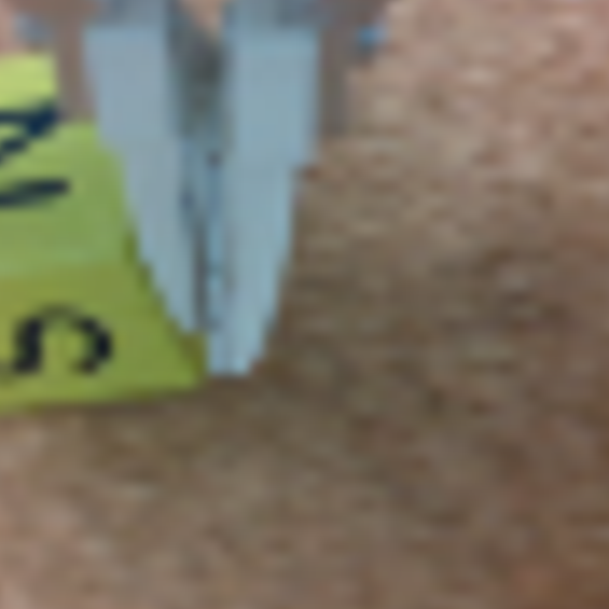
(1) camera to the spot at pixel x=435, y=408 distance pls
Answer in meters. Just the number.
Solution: 0.187
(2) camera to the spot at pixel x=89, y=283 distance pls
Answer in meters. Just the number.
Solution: 0.169
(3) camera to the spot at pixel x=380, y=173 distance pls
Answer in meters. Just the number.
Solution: 0.209
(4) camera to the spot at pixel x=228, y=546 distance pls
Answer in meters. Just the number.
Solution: 0.183
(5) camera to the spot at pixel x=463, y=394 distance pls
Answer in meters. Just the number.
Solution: 0.188
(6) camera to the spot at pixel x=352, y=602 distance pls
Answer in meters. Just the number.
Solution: 0.176
